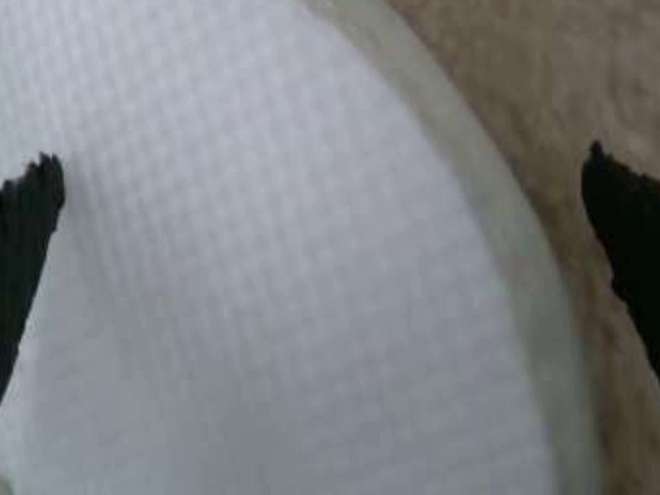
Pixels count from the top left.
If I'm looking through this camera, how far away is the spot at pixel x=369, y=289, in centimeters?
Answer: The camera is 12 cm from the spot at pixel x=369, y=289.
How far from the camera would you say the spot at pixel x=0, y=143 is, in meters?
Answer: Depth: 0.14 m.
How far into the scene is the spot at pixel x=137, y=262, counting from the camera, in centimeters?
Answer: I'd estimate 13 cm.
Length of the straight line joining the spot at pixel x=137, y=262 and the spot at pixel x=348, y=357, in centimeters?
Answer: About 5 cm.
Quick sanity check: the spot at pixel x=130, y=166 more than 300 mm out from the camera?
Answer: No.
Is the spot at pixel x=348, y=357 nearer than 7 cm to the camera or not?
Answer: No.
